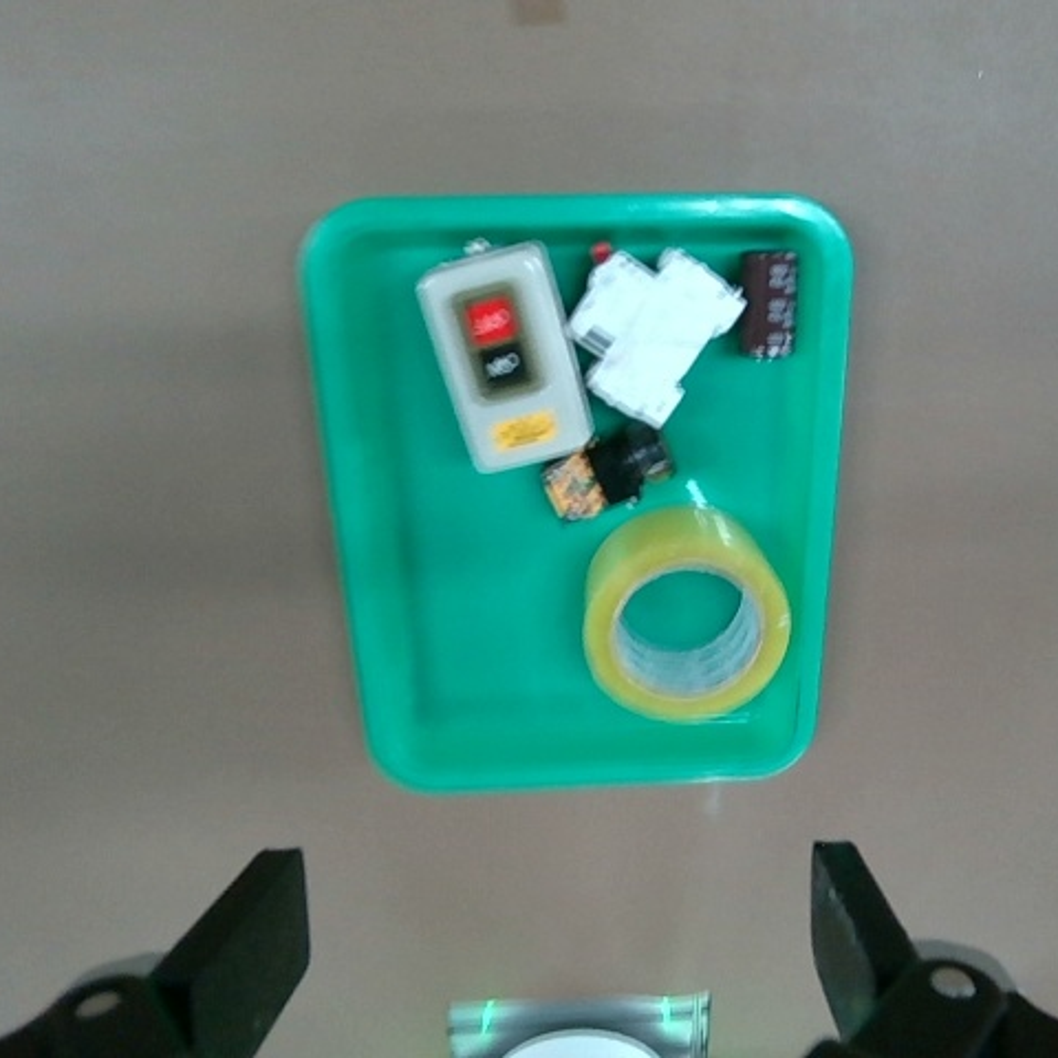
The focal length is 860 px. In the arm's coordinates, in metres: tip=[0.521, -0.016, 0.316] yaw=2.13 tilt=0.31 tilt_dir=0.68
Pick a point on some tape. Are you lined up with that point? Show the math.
Tape: pixel (715, 677)
Where the gripper would land: (571, 449)
Gap right in the picture ≈ 0.076 m
Gap up in the picture ≈ -0.139 m
Picture right, in the arm's axes = (cos(yaw), sin(yaw)) = (cos(2.13), sin(2.13)) = (-0.531, 0.848)
Picture up, in the arm's axes = (-sin(yaw), cos(yaw)) = (-0.848, -0.531)
Move = gap right · picture right + gap up · picture up = 0.076 · (-0.531, 0.848) + (-0.139) · (-0.848, -0.531) = (0.078, 0.138) m
Target = tip + move = (0.521, -0.016) + (0.078, 0.138) = (0.599, 0.122) m
Distance to move = √(0.078² + 0.138²) = 0.159 m
Lined up (within 0.02 m)? 0.159 ≥ 0.02, so no
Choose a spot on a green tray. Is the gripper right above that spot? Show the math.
Green tray: pixel (461, 567)
Where the gripper would land: (571, 449)
Gap right in the picture ≈ -0.065 m
Gap up in the picture ≈ -0.080 m
Picture right, in the arm's axes = (cos(yaw), sin(yaw)) = (cos(2.13), sin(2.13)) = (-0.531, 0.848)
Picture up, in the arm's axes = (-sin(yaw), cos(yaw)) = (-0.848, -0.531)
Move = gap right · picture right + gap up · picture up = -0.065 · (-0.531, 0.848) + (-0.080) · (-0.848, -0.531) = (0.102, -0.013) m
Target = tip + move = (0.521, -0.016) + (0.102, -0.013) = (0.623, -0.029) m
Distance to move = √(0.102² + (-0.013)²) = 0.103 m
Lined up (within 0.02 m)? 0.103 ≥ 0.02, so no
